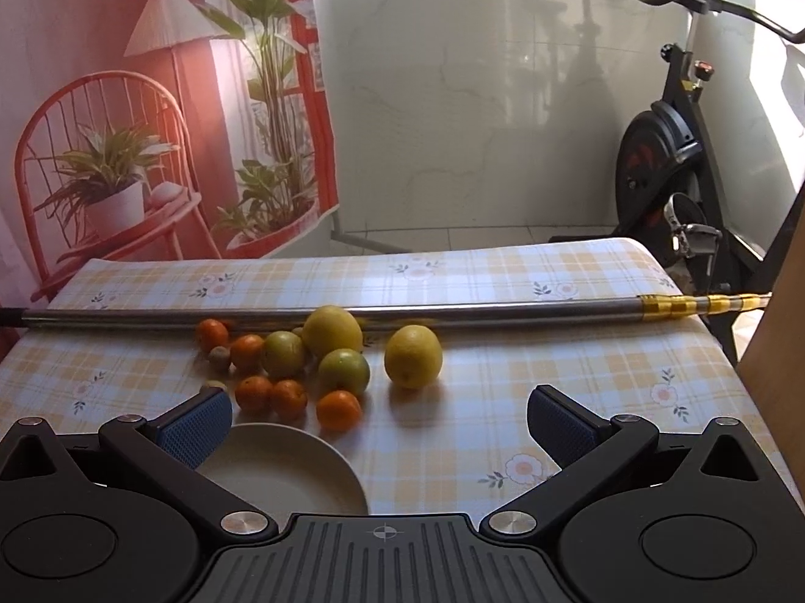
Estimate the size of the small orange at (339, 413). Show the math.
Real span ~ 3.6 cm
Opposite edges: (329, 392), (347, 430)
Apparent span = sqrt((347 - 329)**2 + (430 - 392)**2) = 42 px
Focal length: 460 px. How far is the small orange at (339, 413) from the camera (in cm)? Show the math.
Distance = focal length * real span / apparent span = 460 * 3.6 / 42 = 39.4 cm
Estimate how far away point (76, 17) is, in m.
0.595
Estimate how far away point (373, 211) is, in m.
1.572
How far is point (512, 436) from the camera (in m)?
0.362
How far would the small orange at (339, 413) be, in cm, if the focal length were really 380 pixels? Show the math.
Distance = focal length * real span / apparent span = 380 * 3.6 / 42 = 32.6 cm
